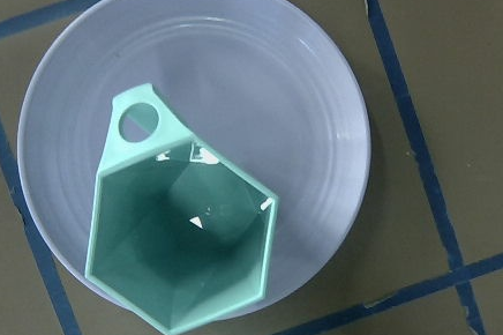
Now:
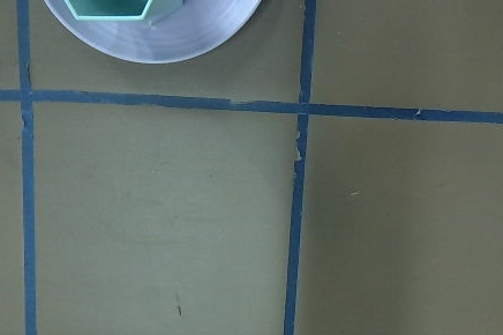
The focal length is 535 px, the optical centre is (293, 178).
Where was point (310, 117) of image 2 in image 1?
[473, 282]
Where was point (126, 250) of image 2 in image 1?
out of view
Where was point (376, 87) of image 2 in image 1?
out of view
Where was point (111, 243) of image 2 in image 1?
out of view
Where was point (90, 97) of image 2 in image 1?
out of view
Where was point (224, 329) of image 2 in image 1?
out of view
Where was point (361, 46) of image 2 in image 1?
[502, 170]
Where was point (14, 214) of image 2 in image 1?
out of view
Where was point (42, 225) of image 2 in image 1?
out of view
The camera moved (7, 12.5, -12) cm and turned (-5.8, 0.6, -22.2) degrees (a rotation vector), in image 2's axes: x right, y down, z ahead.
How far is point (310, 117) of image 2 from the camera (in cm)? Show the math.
Same point in image 1: (473, 282)
Lens distortion: small
With the camera's turn undone = (473, 282) rotated by (5.8, -0.6, 22.2) degrees = (422, 285)
Shift in y = 285 - 117 = 168 px
Pixels from centre = 285 - 178 = 107 px
Depth = (focal length × move down - pixels from centre × move ahead) / shift = (535 × 12.5 - 107 × (-12)) / 168 = (6687.5 - (-1284)) / 168 = 7971.5 / 168 = 47.4 cm
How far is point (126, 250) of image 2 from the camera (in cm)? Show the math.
Same point in image 1: out of view, so can't triangulate
Depth ≈ 49.3 cm
